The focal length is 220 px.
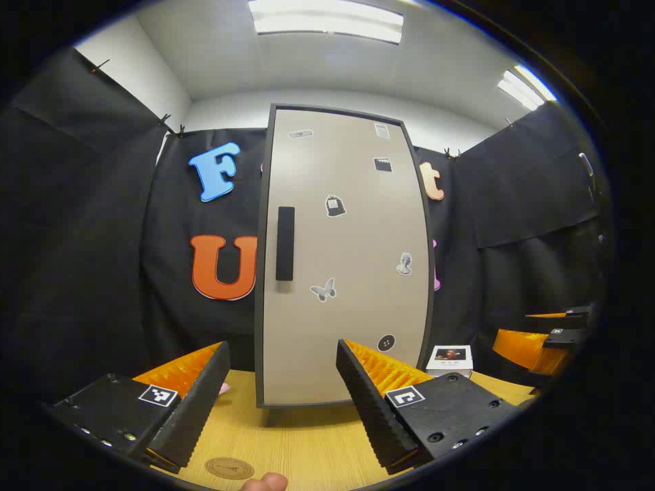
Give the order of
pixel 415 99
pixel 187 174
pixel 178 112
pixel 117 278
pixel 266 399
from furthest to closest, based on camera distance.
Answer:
pixel 415 99 → pixel 178 112 → pixel 187 174 → pixel 117 278 → pixel 266 399

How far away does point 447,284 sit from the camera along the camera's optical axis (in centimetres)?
99.6

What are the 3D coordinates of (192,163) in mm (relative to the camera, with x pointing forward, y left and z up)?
(836, 634, 462)

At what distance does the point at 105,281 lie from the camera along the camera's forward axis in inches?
19.51

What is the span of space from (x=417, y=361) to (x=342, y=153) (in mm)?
584

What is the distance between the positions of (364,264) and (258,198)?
0.645 metres

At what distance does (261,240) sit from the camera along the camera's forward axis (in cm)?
40.0

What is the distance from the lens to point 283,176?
0.424m

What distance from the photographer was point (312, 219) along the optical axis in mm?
425

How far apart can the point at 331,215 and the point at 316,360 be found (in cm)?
33.7

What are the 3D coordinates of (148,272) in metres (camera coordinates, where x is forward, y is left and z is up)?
(0.708, 0.768, -0.135)

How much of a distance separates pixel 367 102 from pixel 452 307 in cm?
173.9

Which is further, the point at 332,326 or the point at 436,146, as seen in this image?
the point at 436,146

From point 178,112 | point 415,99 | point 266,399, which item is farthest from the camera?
point 415,99

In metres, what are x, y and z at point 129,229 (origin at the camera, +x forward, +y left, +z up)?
(0.632, 0.812, 0.081)

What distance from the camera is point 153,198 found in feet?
2.471

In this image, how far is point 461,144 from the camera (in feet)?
4.556

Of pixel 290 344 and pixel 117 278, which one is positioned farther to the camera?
pixel 117 278

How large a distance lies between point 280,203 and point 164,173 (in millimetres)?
824

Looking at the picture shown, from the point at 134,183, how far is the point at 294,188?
0.807 metres

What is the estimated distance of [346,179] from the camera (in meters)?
0.452

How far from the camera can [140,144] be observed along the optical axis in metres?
0.627
